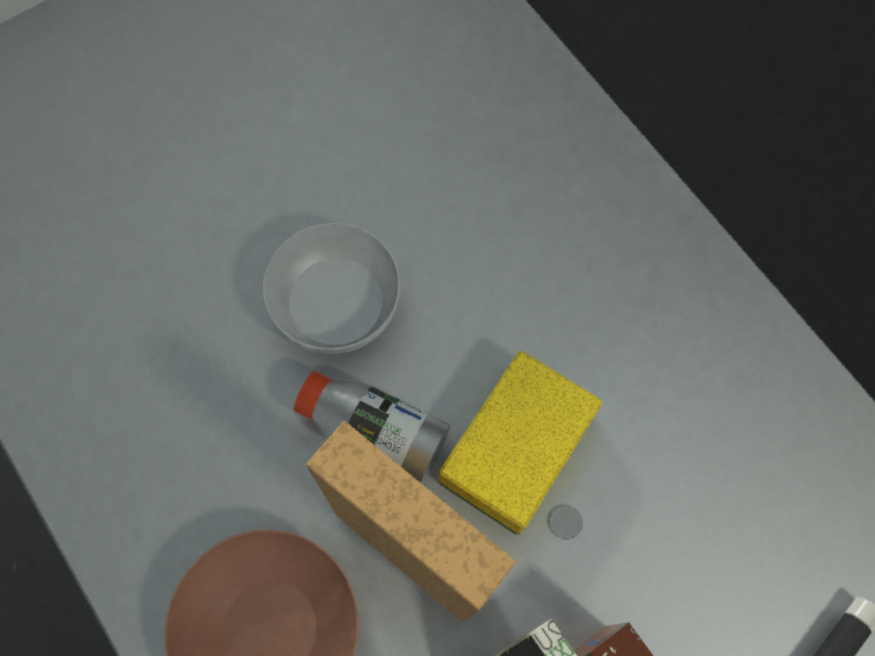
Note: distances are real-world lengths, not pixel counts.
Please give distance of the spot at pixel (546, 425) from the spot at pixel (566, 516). 6.5 centimeters
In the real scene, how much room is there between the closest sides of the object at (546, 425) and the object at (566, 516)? 1.0 centimeters
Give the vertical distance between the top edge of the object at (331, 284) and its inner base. 3.0 centimeters
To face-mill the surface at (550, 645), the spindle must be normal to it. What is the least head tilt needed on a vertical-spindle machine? 29°
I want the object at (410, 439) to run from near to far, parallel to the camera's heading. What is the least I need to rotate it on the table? 66°
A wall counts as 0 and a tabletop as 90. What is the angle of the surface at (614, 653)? 90°
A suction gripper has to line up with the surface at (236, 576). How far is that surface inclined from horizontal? 41°
